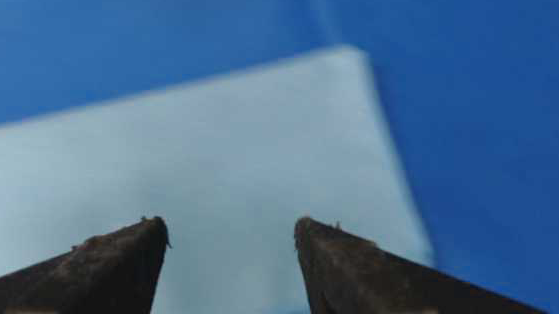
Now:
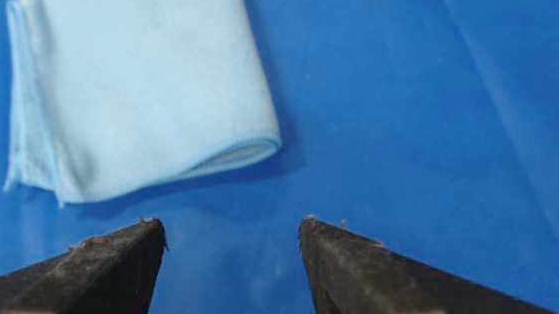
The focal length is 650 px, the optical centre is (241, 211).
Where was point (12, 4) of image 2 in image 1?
out of view
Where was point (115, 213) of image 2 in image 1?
out of view
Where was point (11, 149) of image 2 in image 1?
out of view
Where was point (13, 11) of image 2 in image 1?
out of view
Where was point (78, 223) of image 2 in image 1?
out of view
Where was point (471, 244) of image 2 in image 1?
out of view
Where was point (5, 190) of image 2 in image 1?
out of view
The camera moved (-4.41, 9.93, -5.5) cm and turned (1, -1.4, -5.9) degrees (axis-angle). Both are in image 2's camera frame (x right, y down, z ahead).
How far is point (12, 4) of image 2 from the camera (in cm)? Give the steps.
Match in image 1: out of view, so can't triangulate
Depth by eye ≈ 40.3 cm
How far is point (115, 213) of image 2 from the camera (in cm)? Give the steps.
Match in image 1: out of view, so can't triangulate
Depth by eye ≈ 35.0 cm
